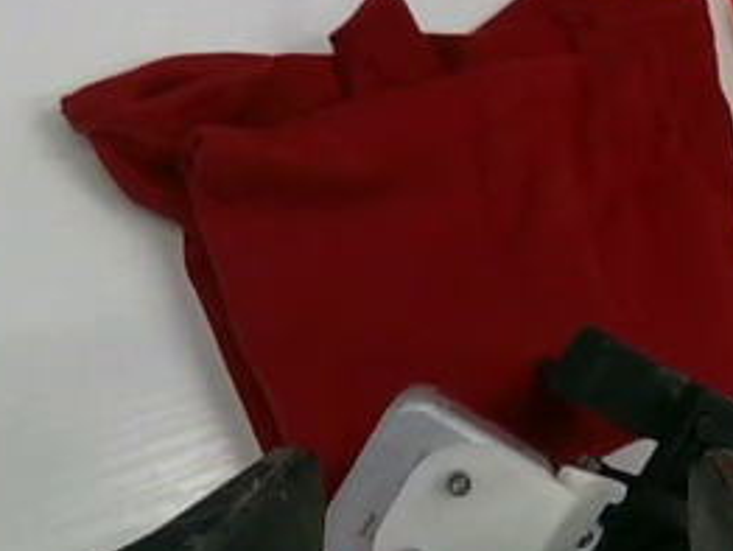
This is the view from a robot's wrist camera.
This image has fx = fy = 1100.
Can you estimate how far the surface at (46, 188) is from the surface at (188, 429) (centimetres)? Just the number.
9.5
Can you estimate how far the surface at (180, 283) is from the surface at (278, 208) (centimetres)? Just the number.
4.5
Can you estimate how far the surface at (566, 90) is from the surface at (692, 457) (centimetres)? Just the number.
20.6
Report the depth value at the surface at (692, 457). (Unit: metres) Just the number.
0.298
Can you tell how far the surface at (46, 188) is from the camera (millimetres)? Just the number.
396
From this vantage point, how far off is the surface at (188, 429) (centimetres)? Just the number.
38.9
